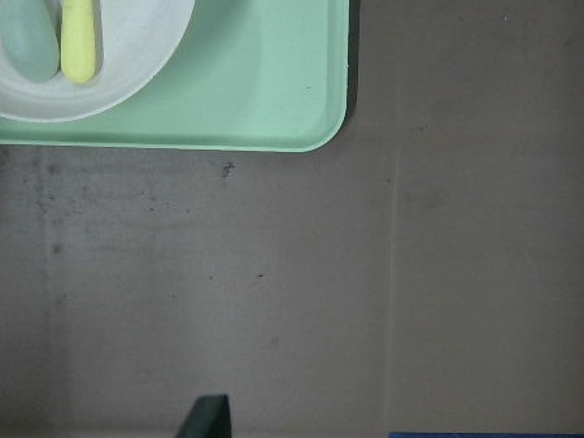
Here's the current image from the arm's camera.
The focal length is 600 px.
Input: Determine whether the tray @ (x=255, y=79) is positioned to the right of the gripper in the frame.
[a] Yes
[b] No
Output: b
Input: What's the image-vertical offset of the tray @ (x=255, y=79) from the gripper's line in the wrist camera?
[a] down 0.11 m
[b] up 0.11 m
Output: b
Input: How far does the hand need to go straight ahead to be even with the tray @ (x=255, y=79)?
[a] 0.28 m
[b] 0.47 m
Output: a
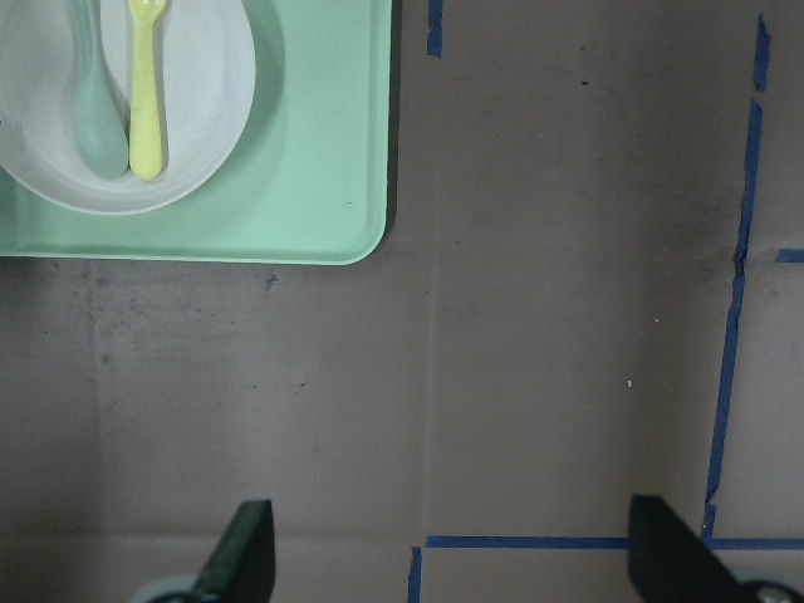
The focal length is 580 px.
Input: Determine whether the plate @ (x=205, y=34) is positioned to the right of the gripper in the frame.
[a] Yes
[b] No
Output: b
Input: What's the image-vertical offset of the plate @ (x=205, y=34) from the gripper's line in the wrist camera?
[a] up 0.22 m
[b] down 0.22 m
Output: a
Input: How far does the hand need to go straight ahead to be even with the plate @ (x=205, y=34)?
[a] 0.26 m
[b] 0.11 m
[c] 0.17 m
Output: a
